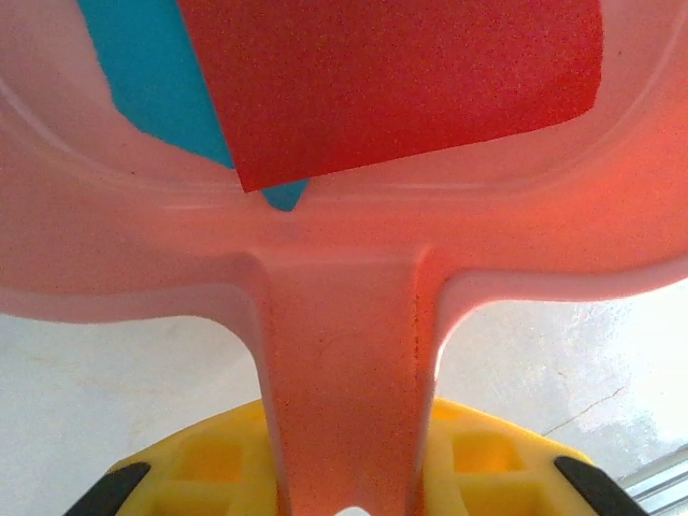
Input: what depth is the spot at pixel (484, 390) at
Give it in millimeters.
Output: Seen from the camera, the spot at pixel (484, 390) lies at a depth of 139mm.
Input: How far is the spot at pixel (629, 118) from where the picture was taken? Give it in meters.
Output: Looking through the camera, the spot at pixel (629, 118) is about 0.076m away.
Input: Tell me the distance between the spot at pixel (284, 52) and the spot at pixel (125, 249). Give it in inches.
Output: Measured point to point, the spot at pixel (284, 52) and the spot at pixel (125, 249) are 1.6in apart.
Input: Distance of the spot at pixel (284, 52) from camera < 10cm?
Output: Yes.
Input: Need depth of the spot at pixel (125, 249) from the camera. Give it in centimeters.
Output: Relative to the camera, the spot at pixel (125, 249) sits at a depth of 6.8cm.
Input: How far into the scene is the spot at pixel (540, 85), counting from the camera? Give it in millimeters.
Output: The spot at pixel (540, 85) lies at roughly 74mm from the camera.
